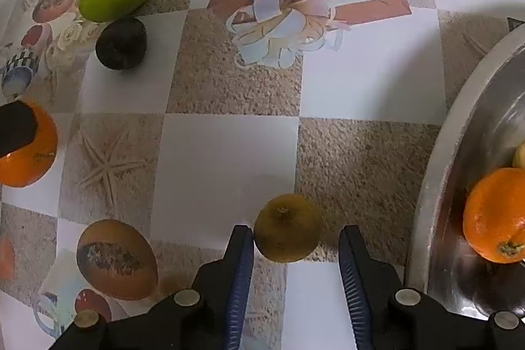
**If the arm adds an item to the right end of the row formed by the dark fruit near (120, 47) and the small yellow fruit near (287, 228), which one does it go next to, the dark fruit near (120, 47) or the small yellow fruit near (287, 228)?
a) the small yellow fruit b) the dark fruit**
a

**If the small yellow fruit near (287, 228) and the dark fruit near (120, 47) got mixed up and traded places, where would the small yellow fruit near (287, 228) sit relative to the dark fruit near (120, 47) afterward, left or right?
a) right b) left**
b

